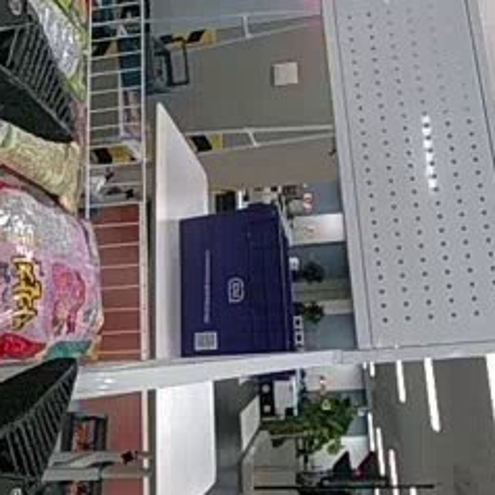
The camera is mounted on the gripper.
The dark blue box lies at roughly 137cm from the camera.
